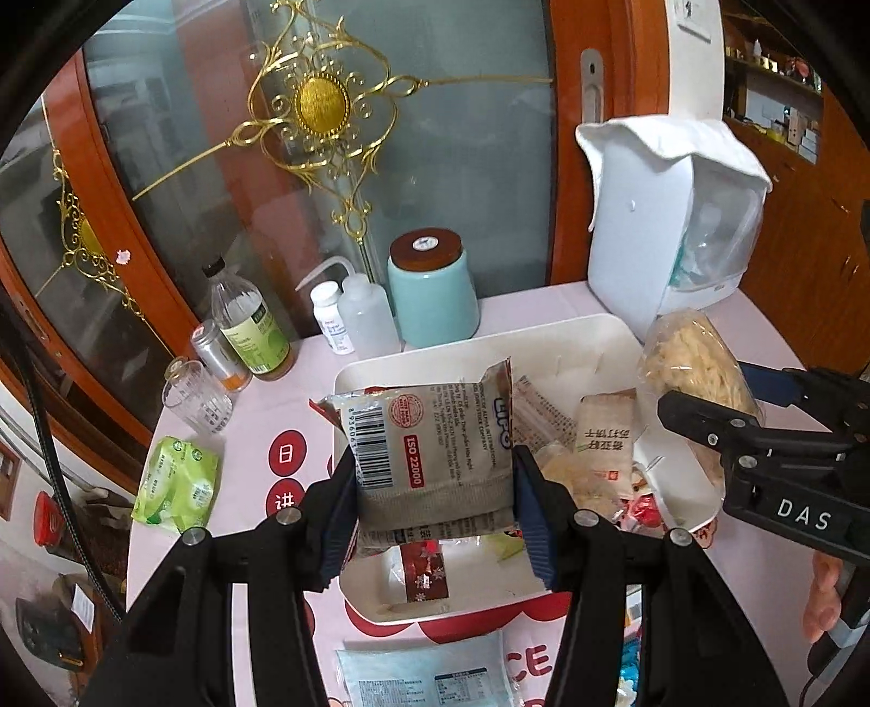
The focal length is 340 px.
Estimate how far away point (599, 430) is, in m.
0.289
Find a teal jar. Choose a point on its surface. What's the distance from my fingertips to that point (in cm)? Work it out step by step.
Where the fingertips would meet: at (431, 455), depth ≈ 13.1 cm
Teal jar: at (433, 291), depth ≈ 37.4 cm
Ahead = object depth - fingertip depth = 37.4 - 13.1 = 24.3 cm
Right of the fingertips ≈ 0.1 cm
Down from the fingertips ≈ -12.2 cm
Distance = sqrt(ahead^2 + right^2 + down^2) = sqrt(24.3^2 + 0.1^2 + (-12.2)^2) = 27.2 cm
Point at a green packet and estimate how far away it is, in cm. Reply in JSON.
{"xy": [177, 484], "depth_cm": 31.2}
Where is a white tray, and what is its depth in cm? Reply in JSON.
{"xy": [593, 340], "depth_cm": 35.5}
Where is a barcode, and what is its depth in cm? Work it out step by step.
Pixel: (372, 447)
Opposite edges: (364, 409), (374, 488)
Span in the image = sqrt((374 - 364)^2 + (488 - 409)^2) = 80 px
Real span ≈ 2.5 cm
Depth = focal length * real span / span in the image = 340 * 2.5 / 80 = 10.6 cm
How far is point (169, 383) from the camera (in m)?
0.394
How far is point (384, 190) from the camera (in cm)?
39.2
